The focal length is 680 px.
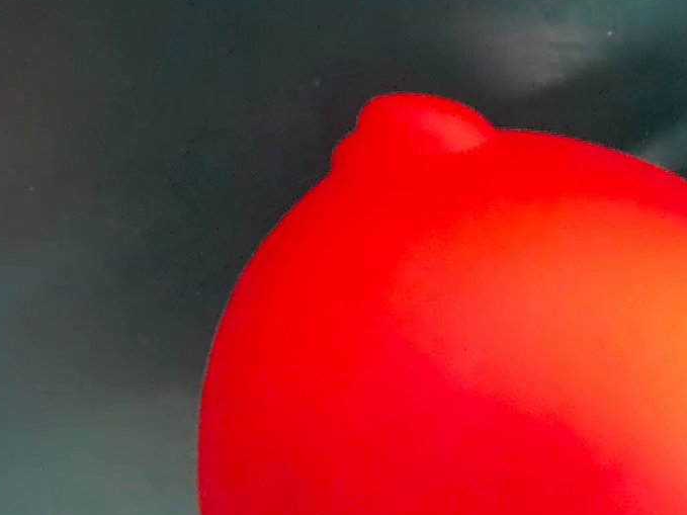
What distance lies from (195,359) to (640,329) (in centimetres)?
11.0

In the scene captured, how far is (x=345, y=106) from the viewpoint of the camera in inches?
5.80

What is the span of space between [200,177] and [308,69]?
0.099 feet

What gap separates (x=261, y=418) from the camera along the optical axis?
0.315ft

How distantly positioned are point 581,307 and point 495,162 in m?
0.02

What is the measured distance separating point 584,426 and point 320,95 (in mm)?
90

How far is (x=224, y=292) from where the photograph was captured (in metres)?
0.16

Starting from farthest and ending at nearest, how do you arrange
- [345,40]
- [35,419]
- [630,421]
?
1. [35,419]
2. [345,40]
3. [630,421]

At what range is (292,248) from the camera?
9.8 centimetres

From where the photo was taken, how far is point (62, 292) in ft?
0.52

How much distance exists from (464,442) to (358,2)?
3.54 inches

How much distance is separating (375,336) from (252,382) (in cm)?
1.9

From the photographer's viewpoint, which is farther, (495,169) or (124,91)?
(124,91)

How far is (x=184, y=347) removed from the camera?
164 millimetres

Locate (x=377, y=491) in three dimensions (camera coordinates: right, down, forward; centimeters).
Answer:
(0.5, 2.6, 8.8)

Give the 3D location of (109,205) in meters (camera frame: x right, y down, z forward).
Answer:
(-0.044, -0.011, 0.151)

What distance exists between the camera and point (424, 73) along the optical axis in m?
0.15

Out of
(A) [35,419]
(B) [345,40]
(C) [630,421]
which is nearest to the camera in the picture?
(C) [630,421]

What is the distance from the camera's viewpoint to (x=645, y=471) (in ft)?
0.26

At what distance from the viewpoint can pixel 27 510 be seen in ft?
0.57

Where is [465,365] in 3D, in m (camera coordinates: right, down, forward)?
(0.015, 0.012, 0.084)

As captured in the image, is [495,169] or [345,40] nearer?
[495,169]
